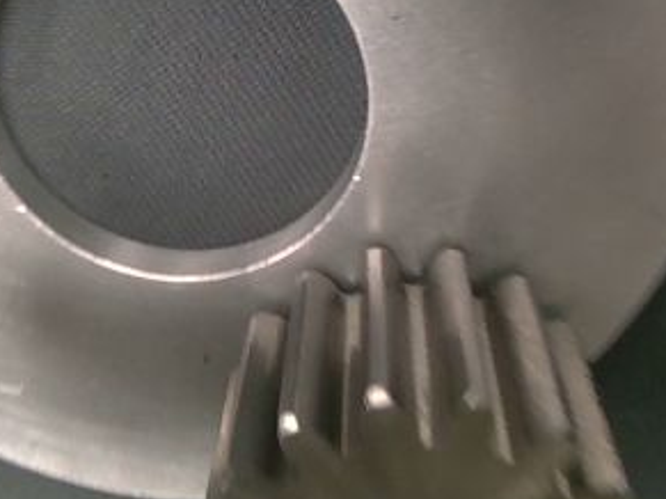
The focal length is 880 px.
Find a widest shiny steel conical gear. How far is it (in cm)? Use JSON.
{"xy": [422, 477], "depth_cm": 9.5}
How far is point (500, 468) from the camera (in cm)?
9.4
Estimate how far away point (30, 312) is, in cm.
12.6
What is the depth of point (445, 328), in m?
0.10
